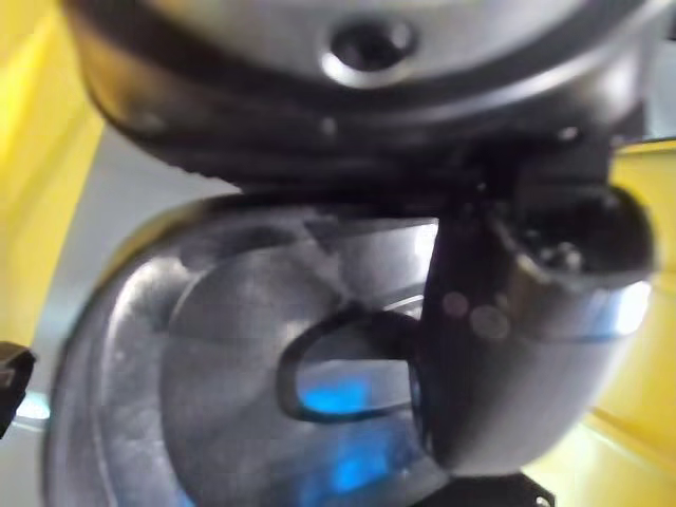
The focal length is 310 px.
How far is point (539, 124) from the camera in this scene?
0.047 meters

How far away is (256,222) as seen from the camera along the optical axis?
2.72 inches

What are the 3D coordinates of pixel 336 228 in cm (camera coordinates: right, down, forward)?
(-0.4, -1.0, 7.6)

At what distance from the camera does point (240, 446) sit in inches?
3.52

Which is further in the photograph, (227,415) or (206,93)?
(227,415)

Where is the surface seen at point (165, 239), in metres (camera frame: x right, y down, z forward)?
(-0.038, -0.006, 0.064)

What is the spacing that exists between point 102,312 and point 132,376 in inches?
0.70

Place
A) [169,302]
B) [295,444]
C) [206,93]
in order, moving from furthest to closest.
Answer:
[295,444], [169,302], [206,93]

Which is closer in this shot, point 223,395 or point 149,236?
point 149,236

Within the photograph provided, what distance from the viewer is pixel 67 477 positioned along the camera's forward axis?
0.207 ft

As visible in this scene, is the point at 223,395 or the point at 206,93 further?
the point at 223,395

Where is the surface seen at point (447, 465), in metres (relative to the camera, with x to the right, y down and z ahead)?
(0.021, 0.044, 0.071)

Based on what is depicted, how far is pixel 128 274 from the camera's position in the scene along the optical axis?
6.3cm

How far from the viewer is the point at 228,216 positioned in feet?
0.216

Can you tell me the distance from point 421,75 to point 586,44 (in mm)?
21

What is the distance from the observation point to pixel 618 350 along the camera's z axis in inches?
1.81

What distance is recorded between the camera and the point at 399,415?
0.111 metres

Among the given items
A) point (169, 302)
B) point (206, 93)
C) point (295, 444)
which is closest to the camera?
point (206, 93)

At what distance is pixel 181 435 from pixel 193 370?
18 mm

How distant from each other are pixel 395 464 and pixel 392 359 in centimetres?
5.0

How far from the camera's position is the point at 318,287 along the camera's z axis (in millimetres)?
83

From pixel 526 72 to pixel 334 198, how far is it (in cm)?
4.0

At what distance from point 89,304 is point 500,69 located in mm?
80
